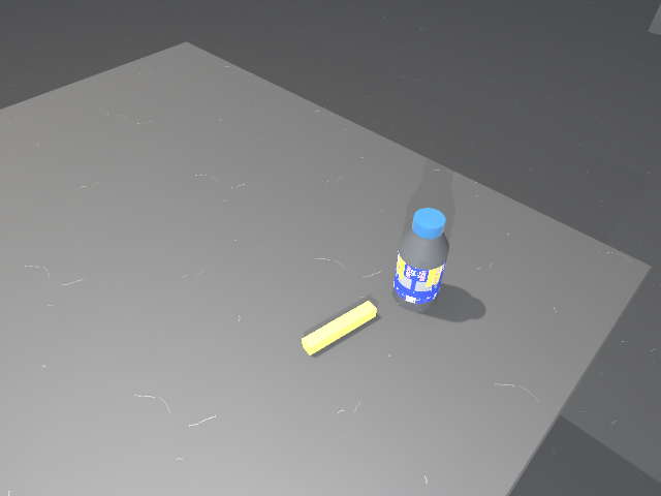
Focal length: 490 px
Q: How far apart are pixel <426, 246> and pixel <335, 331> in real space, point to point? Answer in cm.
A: 12.5 cm
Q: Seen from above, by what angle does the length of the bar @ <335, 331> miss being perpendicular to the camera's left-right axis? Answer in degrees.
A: 55°
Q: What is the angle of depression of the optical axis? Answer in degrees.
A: 45°
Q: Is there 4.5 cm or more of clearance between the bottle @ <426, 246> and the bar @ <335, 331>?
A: No
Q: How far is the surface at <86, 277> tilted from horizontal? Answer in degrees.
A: 0°
